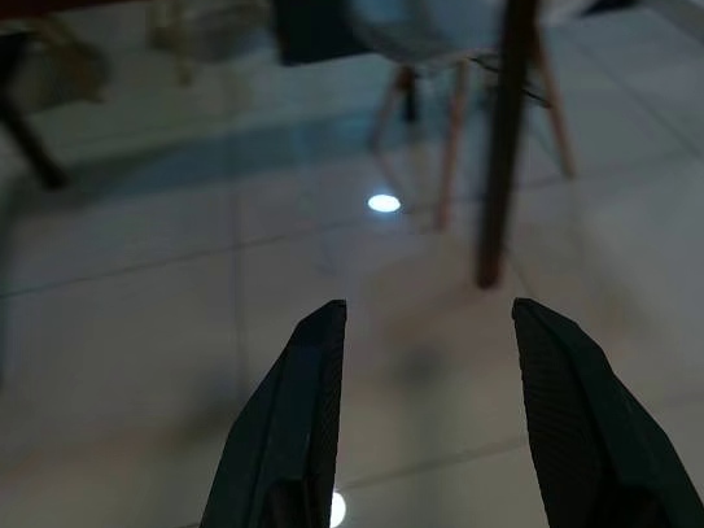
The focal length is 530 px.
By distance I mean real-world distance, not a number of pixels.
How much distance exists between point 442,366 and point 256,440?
0.874 metres

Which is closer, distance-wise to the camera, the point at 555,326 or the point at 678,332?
the point at 555,326

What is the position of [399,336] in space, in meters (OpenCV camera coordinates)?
(0.088, 0.132, 0.968)

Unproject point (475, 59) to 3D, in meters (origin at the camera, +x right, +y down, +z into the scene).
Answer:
(0.219, -0.365, 0.919)

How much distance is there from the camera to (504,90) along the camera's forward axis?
2.353ft

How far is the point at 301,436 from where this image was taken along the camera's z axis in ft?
0.242

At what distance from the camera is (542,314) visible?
106 mm

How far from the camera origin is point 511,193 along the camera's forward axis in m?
0.850

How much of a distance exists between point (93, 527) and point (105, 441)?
0.423 feet

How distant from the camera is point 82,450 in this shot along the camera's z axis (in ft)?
2.954

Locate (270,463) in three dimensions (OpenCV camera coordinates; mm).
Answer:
(-11, 26, 71)

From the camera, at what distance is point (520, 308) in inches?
4.89

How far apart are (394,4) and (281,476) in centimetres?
107.7

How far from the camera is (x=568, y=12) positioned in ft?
2.779

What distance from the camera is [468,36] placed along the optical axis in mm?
880

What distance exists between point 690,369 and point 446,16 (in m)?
0.746

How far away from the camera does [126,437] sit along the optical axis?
2.968ft

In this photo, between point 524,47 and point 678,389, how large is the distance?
60.8 cm

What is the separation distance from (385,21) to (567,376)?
3.263 ft

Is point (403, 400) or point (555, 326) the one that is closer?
point (555, 326)

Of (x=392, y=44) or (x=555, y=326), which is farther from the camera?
(x=392, y=44)
